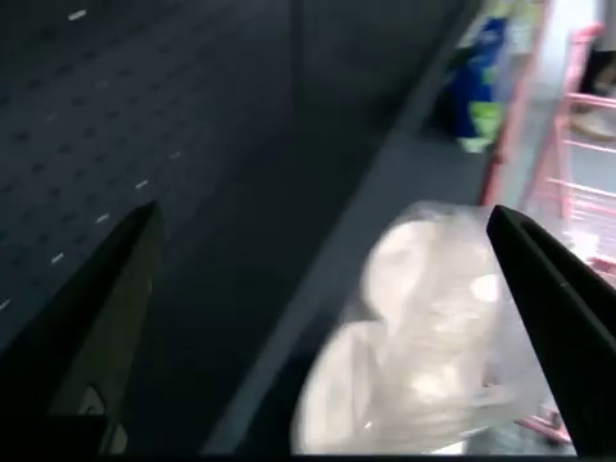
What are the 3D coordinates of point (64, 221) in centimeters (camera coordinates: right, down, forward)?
(-20.8, -0.8, 34.5)

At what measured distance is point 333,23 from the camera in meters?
0.710

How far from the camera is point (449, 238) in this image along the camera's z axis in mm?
271

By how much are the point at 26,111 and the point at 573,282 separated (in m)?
0.348

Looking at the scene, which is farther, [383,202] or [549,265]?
[383,202]

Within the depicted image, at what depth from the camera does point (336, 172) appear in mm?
560

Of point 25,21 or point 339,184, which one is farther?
point 339,184

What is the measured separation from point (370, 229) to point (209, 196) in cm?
19.8

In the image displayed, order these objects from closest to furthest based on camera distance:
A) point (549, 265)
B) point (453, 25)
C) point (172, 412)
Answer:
1. point (549, 265)
2. point (172, 412)
3. point (453, 25)

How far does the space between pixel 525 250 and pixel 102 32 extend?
35.9 centimetres

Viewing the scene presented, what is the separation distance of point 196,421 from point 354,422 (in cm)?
19.0

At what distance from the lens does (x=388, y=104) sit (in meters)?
0.669

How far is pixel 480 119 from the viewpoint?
22.31 inches

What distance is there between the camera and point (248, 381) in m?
0.373

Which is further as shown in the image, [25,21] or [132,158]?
[132,158]

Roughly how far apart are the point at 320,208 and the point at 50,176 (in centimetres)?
28.8

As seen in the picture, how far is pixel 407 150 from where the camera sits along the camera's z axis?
0.586 meters

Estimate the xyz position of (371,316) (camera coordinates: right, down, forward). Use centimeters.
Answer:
(3.7, 5.0, 24.4)

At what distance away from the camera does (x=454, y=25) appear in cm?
86.5

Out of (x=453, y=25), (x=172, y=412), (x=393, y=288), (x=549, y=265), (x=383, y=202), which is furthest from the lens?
(x=453, y=25)

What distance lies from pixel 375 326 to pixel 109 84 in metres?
0.299

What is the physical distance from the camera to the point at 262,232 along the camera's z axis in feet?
1.599

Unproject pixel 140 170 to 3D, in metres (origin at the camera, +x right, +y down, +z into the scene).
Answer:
(-0.167, -0.061, 0.406)
